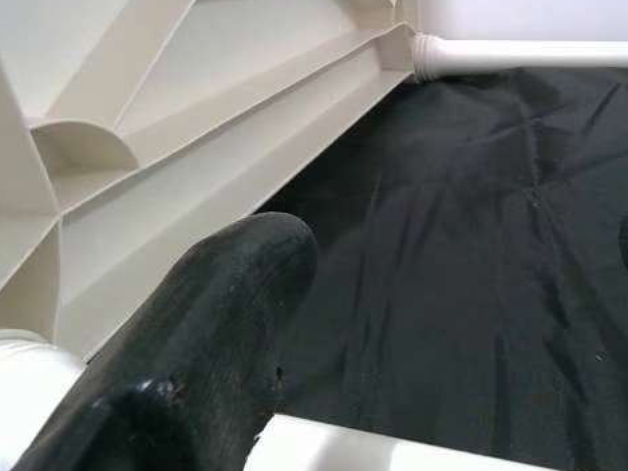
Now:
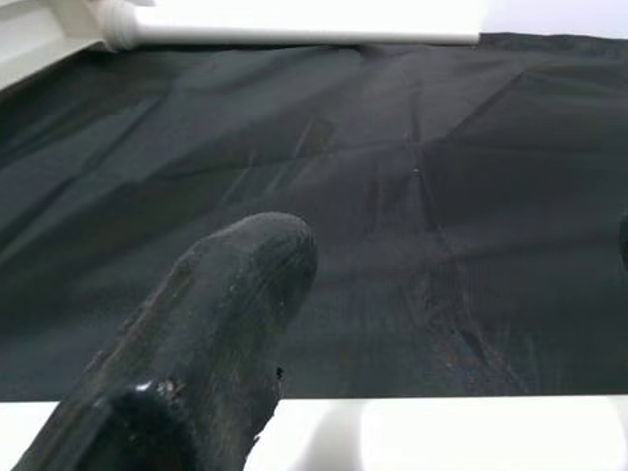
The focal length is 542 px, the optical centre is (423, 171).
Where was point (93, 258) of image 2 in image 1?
hidden
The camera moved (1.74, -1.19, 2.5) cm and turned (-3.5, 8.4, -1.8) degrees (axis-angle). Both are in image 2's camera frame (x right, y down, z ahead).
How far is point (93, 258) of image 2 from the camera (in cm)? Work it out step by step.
In image 1: hidden, so can't triangulate
Depth by eye ≈ 21.5 cm
